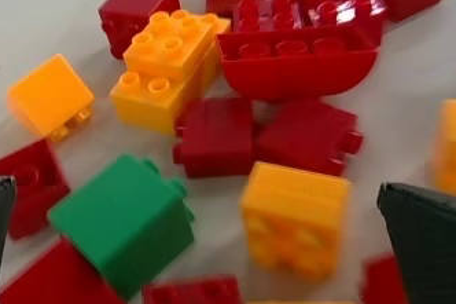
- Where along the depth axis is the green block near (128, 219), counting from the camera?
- 18.1cm
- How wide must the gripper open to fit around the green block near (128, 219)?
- 3.8cm
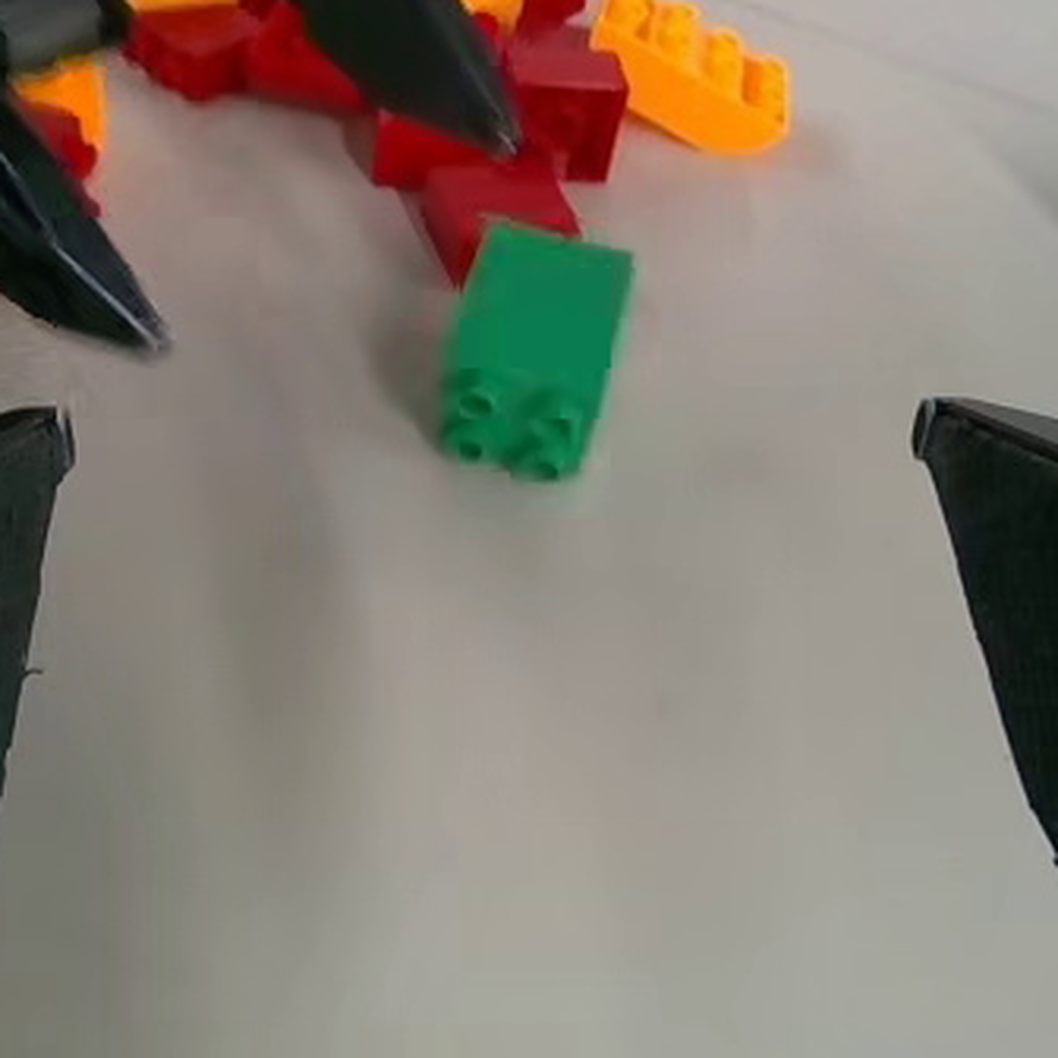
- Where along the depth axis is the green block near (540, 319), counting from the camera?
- 25.2cm
